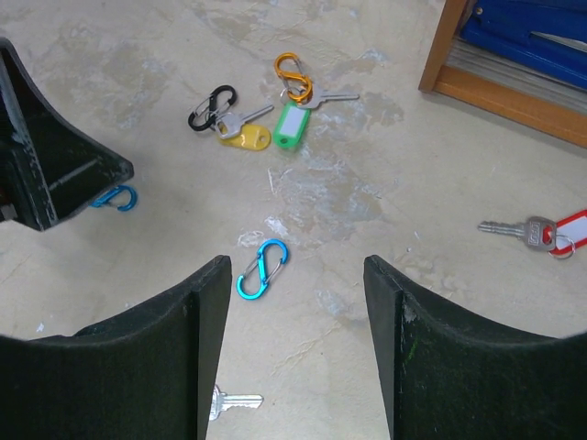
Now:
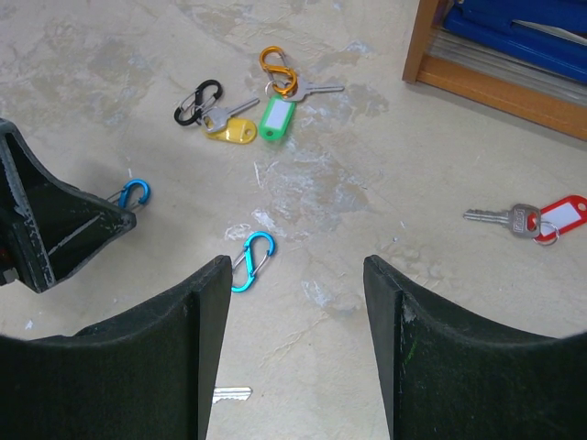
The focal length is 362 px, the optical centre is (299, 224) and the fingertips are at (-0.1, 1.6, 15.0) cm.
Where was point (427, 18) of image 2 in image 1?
[450, 29]
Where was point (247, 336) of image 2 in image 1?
[258, 344]
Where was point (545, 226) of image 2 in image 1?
[561, 240]
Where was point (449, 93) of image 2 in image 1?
[466, 104]
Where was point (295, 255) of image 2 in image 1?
[308, 263]
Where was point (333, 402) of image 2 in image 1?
[344, 412]
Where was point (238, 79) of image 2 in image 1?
[253, 85]
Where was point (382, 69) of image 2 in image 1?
[397, 78]
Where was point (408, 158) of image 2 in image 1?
[423, 168]
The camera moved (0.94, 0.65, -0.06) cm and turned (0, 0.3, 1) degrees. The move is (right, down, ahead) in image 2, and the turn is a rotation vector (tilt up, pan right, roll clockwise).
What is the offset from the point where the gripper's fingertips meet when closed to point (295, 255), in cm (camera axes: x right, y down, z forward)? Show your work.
In image 1: (308, 263)
Lens distortion: small
With the camera's turn undone = (308, 263) rotated by (0, -0.3, -1) degrees = (307, 263)
Disparity in x = 307 - 295 = 12 px
Pixels from centre = 307 - 299 = 8 px
Depth = (focal length × move right - pixels from centre × move ahead) / disparity = (362 × 0.94 - 8 × (-0.06)) / 12 = (340.28 - (-0.48)) / 12 = 340.76 / 12 = 28.4 cm
Right of the camera = (x - centre x) × depth / focal length = (295 - 299) × 28.4 / 362 = -0.3 cm
Down from the camera = (y - centre y) × depth / focal length = (255 - 224) × 28.4 / 362 = 2.4 cm
From the fingertips = (right, down, depth) - fingertips = (-0.3, 2.4, 28.4) - (-0.1, 1.6, 15.0) = (-0.2, 0.8, 13.4) cm
Would closing now pinch that exact spot? no
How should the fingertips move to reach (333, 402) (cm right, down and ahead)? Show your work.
In image 1: (344, 412)
Lens distortion: small, but the parallax is too slight for a reliable depth
Depth ≈ 25.5 cm
Right of the camera ≈ 2.4 cm
Down from the camera ≈ 12.7 cm
From the fingertips = (right, down, depth) - fingertips = (2.4, 12.7, 25.5) - (-0.1, 1.6, 15.0) = (2.5, 11.1, 10.5) cm
Would closing now pinch that exact spot? no
